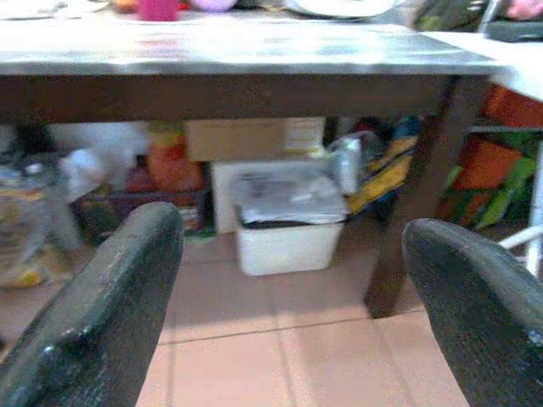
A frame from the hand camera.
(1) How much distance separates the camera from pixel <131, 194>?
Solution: Around 1.060 m
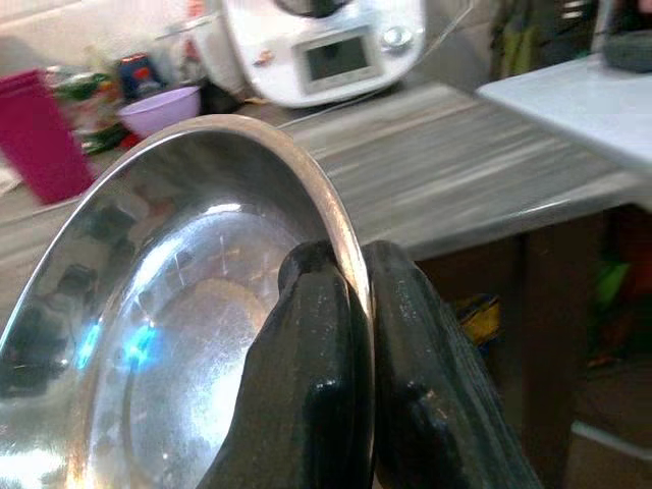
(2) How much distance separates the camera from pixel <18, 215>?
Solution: Around 0.532 m
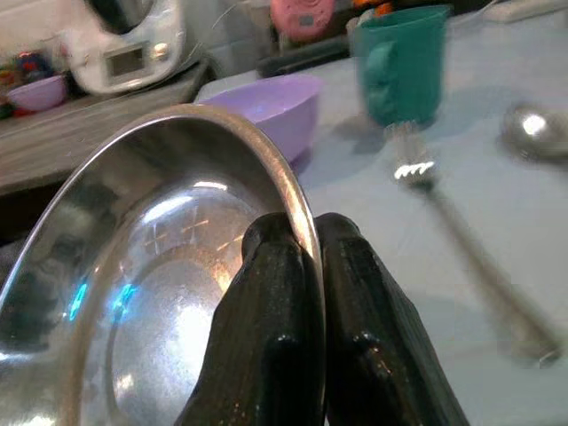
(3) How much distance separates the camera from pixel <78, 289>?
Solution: Around 0.173 m
